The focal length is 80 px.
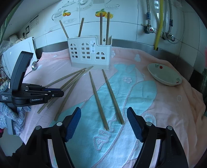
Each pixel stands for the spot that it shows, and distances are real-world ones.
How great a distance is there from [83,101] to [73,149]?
12.6 centimetres

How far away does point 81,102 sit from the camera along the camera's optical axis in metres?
0.201

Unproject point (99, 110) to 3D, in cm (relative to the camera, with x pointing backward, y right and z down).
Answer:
(-18.4, -1.0, 5.4)

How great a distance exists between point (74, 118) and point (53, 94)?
4.71 inches

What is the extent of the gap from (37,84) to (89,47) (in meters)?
0.274

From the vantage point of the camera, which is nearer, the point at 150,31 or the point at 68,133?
the point at 68,133

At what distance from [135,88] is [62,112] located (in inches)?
9.01

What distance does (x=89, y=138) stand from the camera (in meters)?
0.132

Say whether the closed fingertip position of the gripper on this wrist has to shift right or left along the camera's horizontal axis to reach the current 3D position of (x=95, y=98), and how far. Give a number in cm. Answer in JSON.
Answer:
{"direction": "left", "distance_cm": 2.1}

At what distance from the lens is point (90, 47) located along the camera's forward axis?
0.902ft

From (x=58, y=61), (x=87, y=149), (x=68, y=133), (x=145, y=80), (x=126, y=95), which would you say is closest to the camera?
(x=68, y=133)

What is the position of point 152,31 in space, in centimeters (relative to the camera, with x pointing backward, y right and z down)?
(-24.4, 22.9, -26.4)

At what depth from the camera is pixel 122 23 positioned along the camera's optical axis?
31.2cm

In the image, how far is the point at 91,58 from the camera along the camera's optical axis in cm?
30.8

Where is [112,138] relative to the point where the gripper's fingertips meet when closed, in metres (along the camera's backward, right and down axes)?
(-0.004, 0.018, 0.063)

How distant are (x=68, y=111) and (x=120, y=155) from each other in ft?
0.507

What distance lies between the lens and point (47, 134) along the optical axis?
0.057 m

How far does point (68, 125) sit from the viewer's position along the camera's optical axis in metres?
0.073

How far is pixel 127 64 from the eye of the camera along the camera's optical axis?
14.89 inches

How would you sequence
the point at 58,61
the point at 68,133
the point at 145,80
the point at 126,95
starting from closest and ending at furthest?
the point at 68,133, the point at 126,95, the point at 145,80, the point at 58,61

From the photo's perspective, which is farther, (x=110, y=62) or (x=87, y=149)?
(x=110, y=62)

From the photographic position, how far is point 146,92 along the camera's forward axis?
226 millimetres

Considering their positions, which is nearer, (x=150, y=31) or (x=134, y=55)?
(x=150, y=31)

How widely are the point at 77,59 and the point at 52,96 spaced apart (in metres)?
0.219

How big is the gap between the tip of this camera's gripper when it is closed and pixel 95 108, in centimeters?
6.3

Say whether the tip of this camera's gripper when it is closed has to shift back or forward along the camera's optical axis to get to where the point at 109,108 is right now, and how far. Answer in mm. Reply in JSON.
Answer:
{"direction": "forward", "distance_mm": 59}

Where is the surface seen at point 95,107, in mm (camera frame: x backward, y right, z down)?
(-191, -19, 48)
